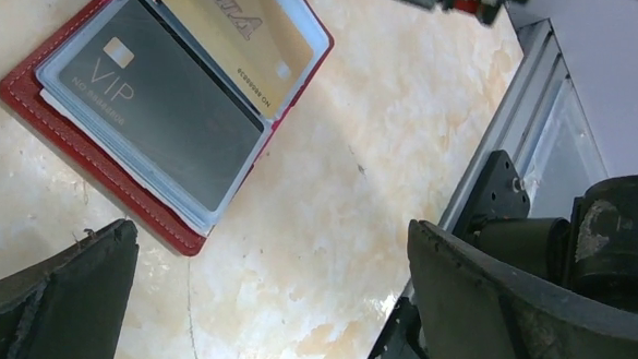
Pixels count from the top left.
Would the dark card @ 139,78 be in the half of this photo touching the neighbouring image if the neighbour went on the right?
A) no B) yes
A
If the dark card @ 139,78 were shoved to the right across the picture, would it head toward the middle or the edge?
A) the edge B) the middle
B
